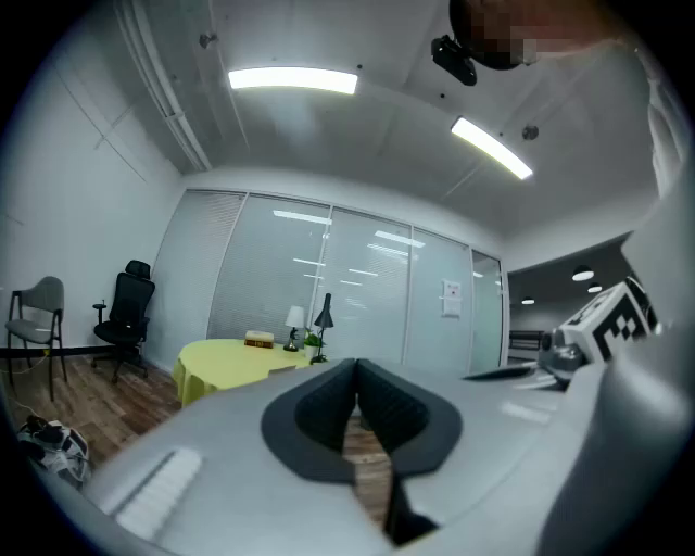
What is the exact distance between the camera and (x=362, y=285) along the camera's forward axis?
181.7 centimetres

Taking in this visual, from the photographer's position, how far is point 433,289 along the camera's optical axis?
199.2cm

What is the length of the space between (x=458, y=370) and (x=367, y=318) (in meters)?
1.569

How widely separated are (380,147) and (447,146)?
3.479 feet

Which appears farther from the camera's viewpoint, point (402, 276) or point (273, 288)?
point (402, 276)

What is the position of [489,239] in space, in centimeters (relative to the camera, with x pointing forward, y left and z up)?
(246.1, -258.0, 70.6)

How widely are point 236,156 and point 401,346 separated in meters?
3.470

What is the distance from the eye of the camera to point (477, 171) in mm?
2099

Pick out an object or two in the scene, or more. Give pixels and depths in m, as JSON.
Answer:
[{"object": "table", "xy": [224, 358], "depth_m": 0.734}]

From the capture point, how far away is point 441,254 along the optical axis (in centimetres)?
213.3

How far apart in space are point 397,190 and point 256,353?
2.577m

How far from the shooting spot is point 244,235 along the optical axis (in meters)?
1.664

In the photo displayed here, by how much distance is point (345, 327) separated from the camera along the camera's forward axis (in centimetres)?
168.7

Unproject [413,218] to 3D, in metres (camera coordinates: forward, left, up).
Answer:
(2.161, -0.894, 0.831)

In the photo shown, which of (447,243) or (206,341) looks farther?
(447,243)

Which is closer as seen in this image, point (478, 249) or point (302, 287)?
point (302, 287)

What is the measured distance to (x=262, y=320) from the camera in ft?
5.031

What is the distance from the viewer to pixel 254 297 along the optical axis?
1564mm
